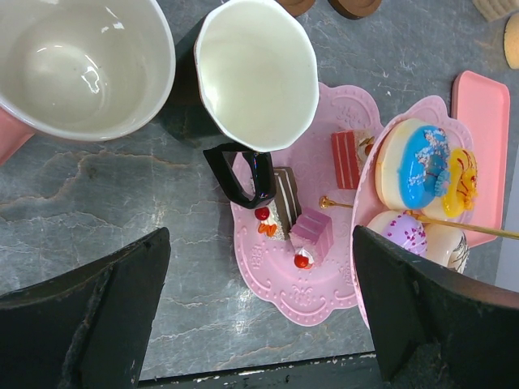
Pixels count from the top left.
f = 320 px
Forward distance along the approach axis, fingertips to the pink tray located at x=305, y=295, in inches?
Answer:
around 2.4 in
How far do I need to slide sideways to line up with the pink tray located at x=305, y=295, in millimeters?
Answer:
48 mm to the right
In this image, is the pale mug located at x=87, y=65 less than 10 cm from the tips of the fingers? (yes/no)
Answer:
no
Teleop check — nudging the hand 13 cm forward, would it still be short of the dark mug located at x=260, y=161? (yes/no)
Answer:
no
